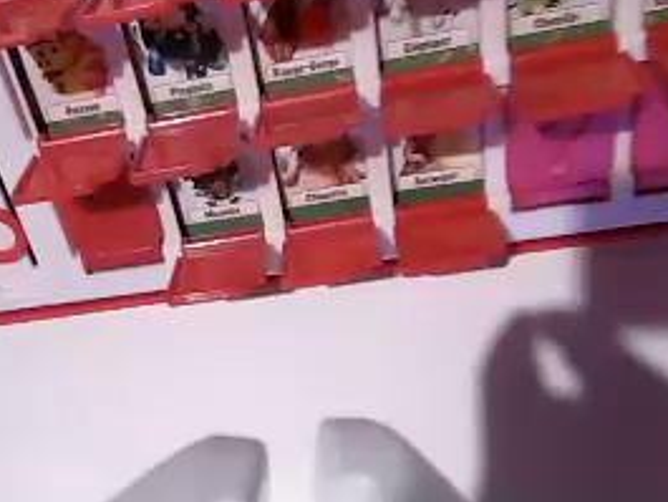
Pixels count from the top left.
What's the camera depth reading for the white table @ [240, 349]?
Options: 0.19 meters | 0.27 meters
=> 0.27 meters
Tell me the distance from the viewpoint to the spot at pixel [74, 240].
Options: 0.37 meters | 0.18 meters | 0.12 meters | 0.25 meters
=> 0.25 meters
Please report the distance between the lens and the spot at pixel [301, 205].
Options: 0.26 meters | 1.08 meters | 0.53 meters | 2.21 meters
=> 0.26 meters
distance from camera to the spot at pixel [301, 192]?
Options: 0.46 meters | 0.08 meters | 0.25 meters | 0.14 meters
=> 0.25 meters
From this vantage point, how far off is the spot at pixel [354, 192]?
Options: 0.25 meters | 0.47 meters
=> 0.25 meters
